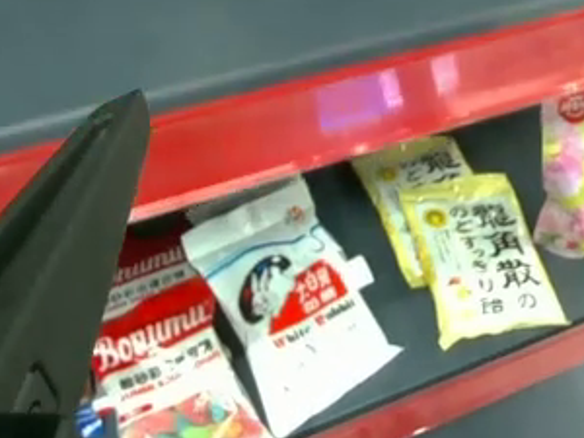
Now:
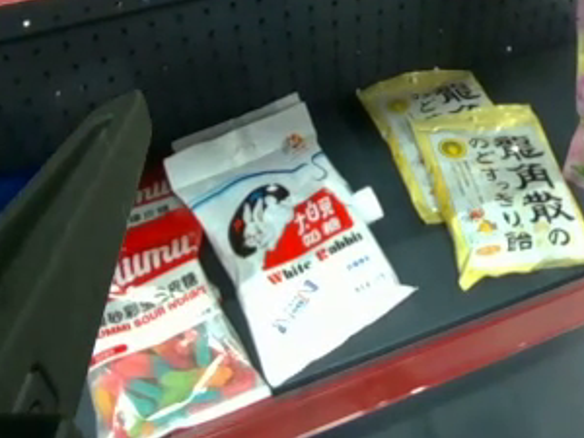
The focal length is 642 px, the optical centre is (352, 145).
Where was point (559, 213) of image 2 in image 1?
[528, 278]
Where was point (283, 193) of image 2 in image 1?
[285, 264]
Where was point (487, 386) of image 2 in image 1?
[470, 416]
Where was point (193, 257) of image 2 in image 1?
[209, 325]
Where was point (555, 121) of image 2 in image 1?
[528, 191]
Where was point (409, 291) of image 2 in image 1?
[397, 350]
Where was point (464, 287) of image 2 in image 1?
[444, 347]
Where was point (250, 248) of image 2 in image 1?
[257, 315]
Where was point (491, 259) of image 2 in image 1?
[467, 322]
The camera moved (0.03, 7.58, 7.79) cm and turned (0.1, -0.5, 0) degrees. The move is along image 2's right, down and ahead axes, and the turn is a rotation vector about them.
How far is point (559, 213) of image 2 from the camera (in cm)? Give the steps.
Same point in image 1: (528, 278)
Lens distortion: small
With the camera's turn undone = (528, 278) rotated by (-0.1, 0.5, 0) degrees = (534, 279)
Shift in y = 279 - 213 = 66 px
Pixels from centre = 279 - 145 = 134 px
Depth = (focal length * move down - pixels from centre * move ahead) / shift = (642 * 7.58 - 134 * 7.79) / 66 = (4866.36 - 1043.86) / 66 = 3822.5 / 66 = 57.9 cm
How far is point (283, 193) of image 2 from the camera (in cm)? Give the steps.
Same point in image 1: (285, 264)
Lens distortion: small
With the camera's turn undone = (285, 264) rotated by (-0.1, 0.5, 0) degrees = (291, 265)
Shift in y = 265 - 193 = 72 px
Pixels from centre = 265 - 145 = 120 px
Depth = (focal length * move down - pixels from centre * move ahead) / shift = (642 * 7.58 - 120 * 7.79) / 72 = (4866.36 - 934.8) / 72 = 3931.56 / 72 = 54.6 cm
